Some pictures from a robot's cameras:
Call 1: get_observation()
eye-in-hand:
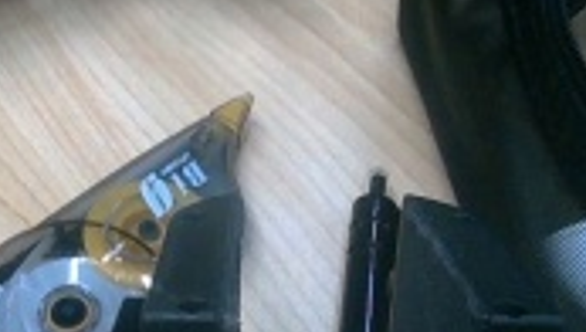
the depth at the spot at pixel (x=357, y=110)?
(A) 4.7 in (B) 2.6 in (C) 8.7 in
(C) 8.7 in
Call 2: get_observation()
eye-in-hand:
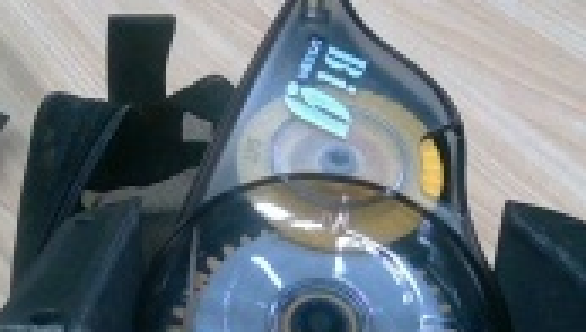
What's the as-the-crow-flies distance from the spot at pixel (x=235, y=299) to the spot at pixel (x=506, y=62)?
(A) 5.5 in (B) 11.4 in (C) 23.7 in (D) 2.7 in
(B) 11.4 in
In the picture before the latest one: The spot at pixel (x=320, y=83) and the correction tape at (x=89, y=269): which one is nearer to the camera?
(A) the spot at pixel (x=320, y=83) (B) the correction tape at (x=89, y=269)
(B) the correction tape at (x=89, y=269)
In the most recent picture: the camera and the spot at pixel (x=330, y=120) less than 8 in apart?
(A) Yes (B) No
(A) Yes
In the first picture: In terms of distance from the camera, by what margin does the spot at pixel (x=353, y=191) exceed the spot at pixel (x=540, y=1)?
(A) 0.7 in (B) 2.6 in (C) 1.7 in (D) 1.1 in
(B) 2.6 in
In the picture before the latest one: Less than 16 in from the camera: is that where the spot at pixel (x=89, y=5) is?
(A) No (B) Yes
(B) Yes
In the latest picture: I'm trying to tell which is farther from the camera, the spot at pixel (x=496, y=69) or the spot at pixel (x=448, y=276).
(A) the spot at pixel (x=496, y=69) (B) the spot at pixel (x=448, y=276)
(A) the spot at pixel (x=496, y=69)
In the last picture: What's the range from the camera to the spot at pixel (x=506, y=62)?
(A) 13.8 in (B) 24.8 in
(A) 13.8 in
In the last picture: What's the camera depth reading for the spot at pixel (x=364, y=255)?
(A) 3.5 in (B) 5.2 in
(A) 3.5 in
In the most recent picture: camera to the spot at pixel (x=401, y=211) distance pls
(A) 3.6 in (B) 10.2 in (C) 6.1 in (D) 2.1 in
(A) 3.6 in
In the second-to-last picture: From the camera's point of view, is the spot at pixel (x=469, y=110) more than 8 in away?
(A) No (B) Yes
(A) No
